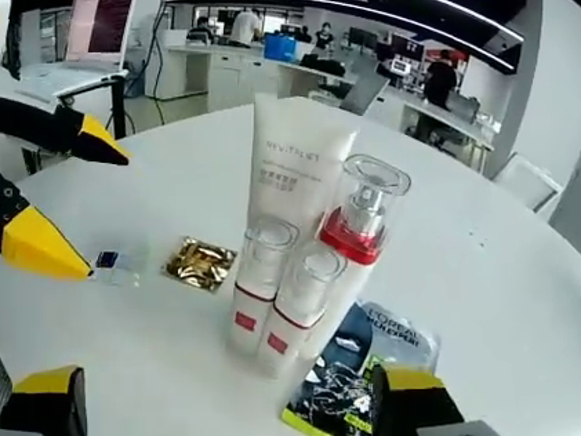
Please report the distance between the lens and the spot at (x=439, y=341). Answer in cm.
=> 27.3
Is distance camera to the spot at (x=269, y=0) smaller than 180cm?
=> no
Where along the depth axis is the spot at (x=152, y=135), counting from the camera (cm)?
=> 55.1
